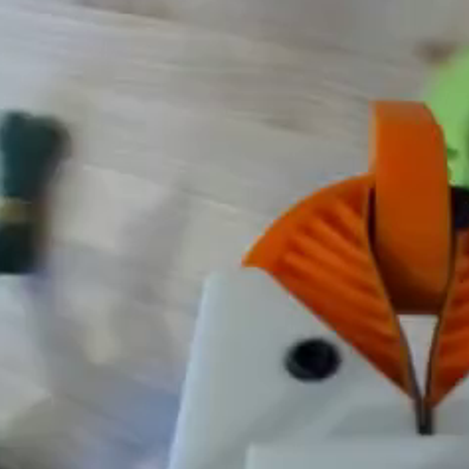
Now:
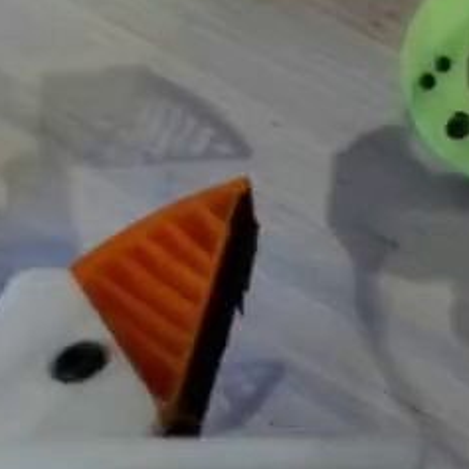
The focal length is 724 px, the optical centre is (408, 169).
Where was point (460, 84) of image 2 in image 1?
[468, 166]
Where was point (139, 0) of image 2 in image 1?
[216, 173]
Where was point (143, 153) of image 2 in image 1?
hidden
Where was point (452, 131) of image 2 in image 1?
out of view
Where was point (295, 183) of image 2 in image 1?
hidden
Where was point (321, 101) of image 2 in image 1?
hidden
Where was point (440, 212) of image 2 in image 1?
out of view
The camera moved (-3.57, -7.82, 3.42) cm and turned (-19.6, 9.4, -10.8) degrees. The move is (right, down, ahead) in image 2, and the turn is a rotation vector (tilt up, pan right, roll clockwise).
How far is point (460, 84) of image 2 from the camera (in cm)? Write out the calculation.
In image 1: (468, 166)
Lens distortion: small
Corrected for the turn = (468, 166) rotated by (19.6, -9.4, 10.8) degrees = (373, -90)
Shift in y = -90 - 84 = -174 px
Pixels from centre = -90 - 169 = -259 px
Depth = (focal length * move down - pixels from centre * move ahead) / shift = (724 * (-7.82) - (-259) * 3.42) / (-174) = (-5661.68 - (-885.78)) / (-174) = -4775.9 / (-174) = 27.4 cm
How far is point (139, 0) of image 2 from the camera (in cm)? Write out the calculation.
In image 1: (216, 173)
Lens distortion: small
Corrected for the turn = (216, 173) rotated by (19.6, -9.4, 10.8) degrees = (91, -146)
Shift in y = -146 - 0 = -146 px
Pixels from centre = -146 - 169 = -315 px
Depth = (focal length * move down - pixels from centre * move ahead) / shift = (724 * (-7.82) - (-315) * 3.42) / (-146) = (-5661.68 - (-1077.3)) / (-146) = -4584.38 / (-146) = 31.4 cm
